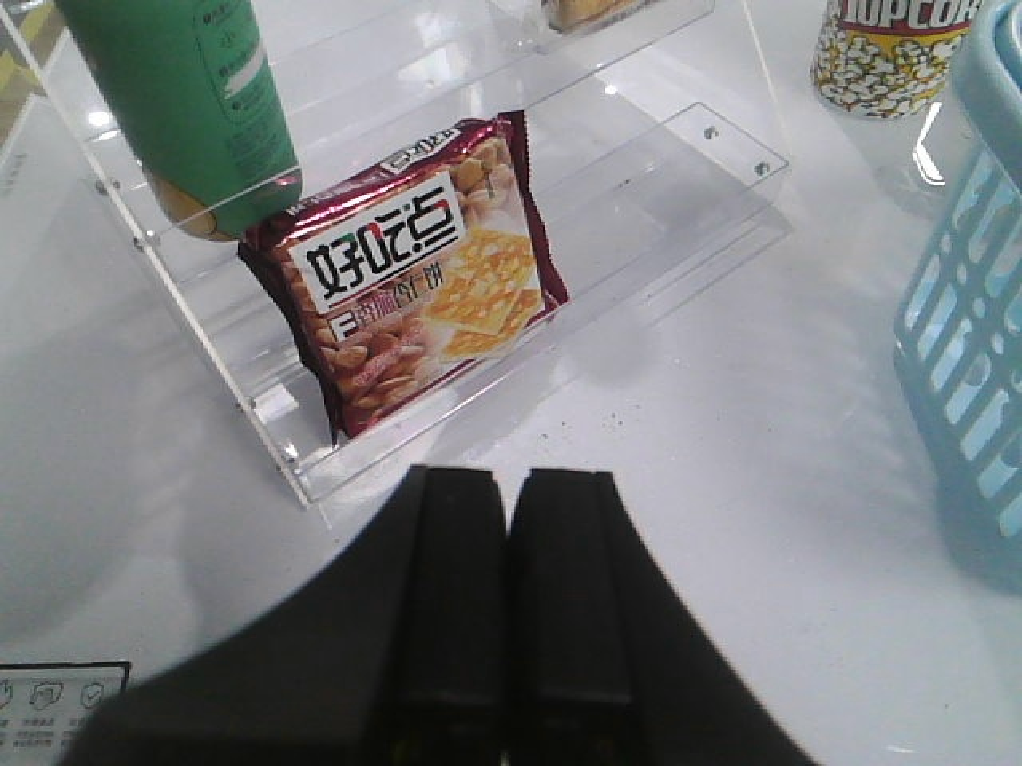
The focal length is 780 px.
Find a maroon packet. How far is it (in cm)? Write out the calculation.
Location: (423, 296)
Edge pixels: (294, 336), (537, 211)
Span in pixels = √((537 − 294)² + (336 − 211)²) = 273 px
Real span ≈ 13.5 cm
Distance from the camera = focal length × real span / span in pixels = 780 × 13.5 / 273 = 38.6 cm
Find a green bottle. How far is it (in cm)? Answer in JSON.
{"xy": [192, 94], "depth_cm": 30.1}
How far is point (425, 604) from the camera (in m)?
0.083
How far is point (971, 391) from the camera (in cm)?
35.8
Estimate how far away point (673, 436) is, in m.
0.412
